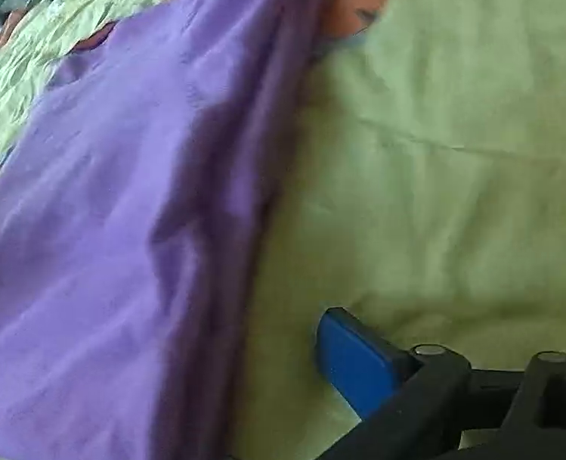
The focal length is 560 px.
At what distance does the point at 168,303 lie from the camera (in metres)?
0.177

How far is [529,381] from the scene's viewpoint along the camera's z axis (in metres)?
0.086

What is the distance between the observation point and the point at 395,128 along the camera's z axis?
181mm

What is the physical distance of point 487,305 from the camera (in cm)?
12.9

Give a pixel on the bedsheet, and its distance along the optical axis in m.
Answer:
(539,97), 0.148 m

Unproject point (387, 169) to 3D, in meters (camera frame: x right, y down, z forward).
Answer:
(0.033, -0.018, 0.175)

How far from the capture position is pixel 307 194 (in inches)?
7.59

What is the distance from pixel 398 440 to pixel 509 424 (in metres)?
0.019

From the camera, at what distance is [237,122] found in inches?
8.50

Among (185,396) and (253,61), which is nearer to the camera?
(185,396)

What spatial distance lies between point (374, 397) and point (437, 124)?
0.317 feet

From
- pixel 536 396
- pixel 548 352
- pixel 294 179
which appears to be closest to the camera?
pixel 536 396

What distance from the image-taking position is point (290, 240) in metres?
0.186

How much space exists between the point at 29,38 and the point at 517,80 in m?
0.789

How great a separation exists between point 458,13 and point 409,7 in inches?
1.06

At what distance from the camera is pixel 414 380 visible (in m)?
0.089

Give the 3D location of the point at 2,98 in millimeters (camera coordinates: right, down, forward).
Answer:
(-320, -151, 581)

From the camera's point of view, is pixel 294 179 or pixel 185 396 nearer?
pixel 185 396
